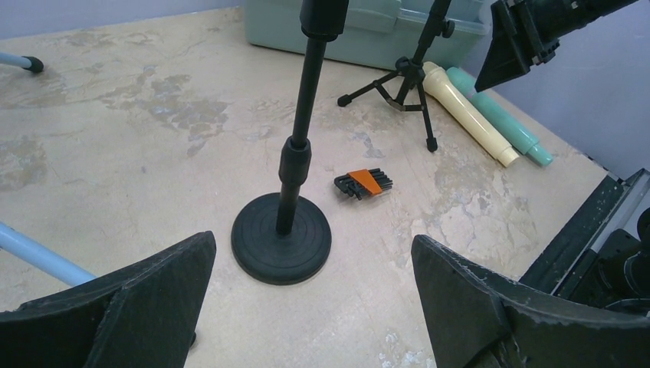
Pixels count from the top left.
(1) Could you check which is nearer to the camera, point column 399, row 254 or point column 464, row 37?
Solution: Point column 399, row 254
(2) Could you check which is nearer to the camera, point column 285, row 122 or point column 246, row 29?
Solution: Point column 285, row 122
(3) Could you check which is nearer to the camera, point column 274, row 111 or point column 491, row 339?
Solution: Point column 491, row 339
(4) Along the viewing direction, how far away is point column 556, row 155, in centimetres? Roughly is fine.
Solution: About 57 cm
(5) Can you measure point column 399, row 254 to point column 285, row 122, in centimetres? Roughly is fine.
Solution: About 25 cm
(6) What's the straight distance from point column 464, row 37 over to point column 556, row 155, in centimetres? Roughly is fine.
Solution: About 26 cm
(7) What is the Euclidean distance between point column 491, row 339 and point column 274, row 111, in centimetres? Roughly is fine.
Solution: About 46 cm
